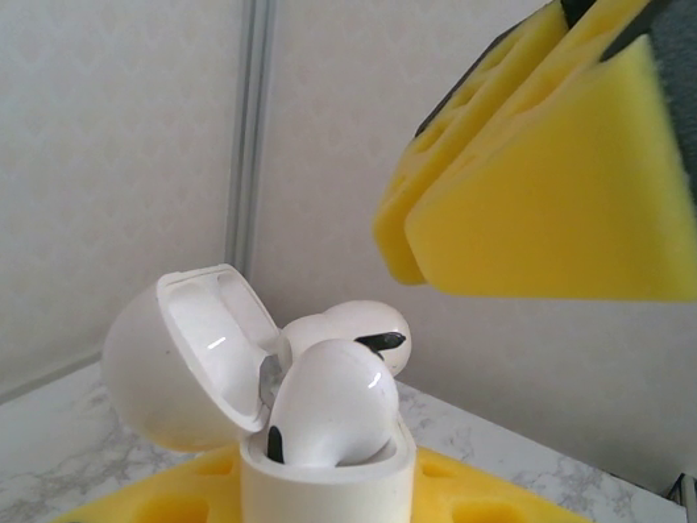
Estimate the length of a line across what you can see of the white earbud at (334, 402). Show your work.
Real size ≈ 1.4 cm
Opposite edges: (276, 399), (397, 407)
Size in pixels = sqrt((397 - 276)^2 + (407 - 399)^2) = 121 px
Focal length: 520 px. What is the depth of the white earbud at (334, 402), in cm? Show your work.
Distance = focal length * real size / size in pixels = 520 * 1.4 / 121 = 6.0 cm
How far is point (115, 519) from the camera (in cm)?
6.1
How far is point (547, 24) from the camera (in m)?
0.102
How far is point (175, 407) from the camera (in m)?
0.053
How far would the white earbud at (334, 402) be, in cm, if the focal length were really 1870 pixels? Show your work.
Distance = focal length * real size / size in pixels = 1870 * 1.4 / 121 = 21.6 cm
